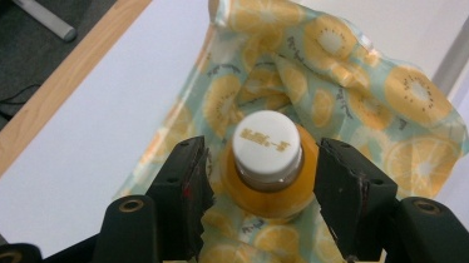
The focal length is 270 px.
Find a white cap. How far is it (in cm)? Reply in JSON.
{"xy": [267, 149], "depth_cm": 11.6}
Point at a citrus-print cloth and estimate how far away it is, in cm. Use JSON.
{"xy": [289, 60], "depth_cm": 23.2}
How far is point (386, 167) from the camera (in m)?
0.21
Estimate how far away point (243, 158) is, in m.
0.12
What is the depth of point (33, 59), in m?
1.25
